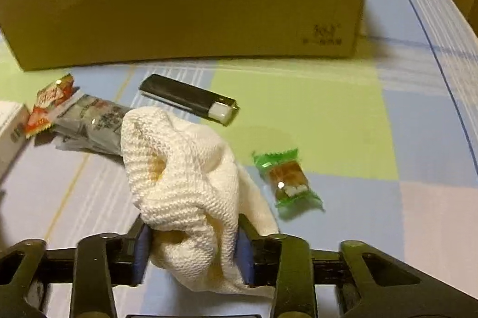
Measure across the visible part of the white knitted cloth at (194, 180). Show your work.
Actual size ≈ 7.8 cm
Edge pixels: (175, 116), (229, 293)
Apparent size = √((229 − 175)² + (293 − 116)²) = 185 px
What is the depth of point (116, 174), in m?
0.237
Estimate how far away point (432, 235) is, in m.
0.176
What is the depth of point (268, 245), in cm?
9.6
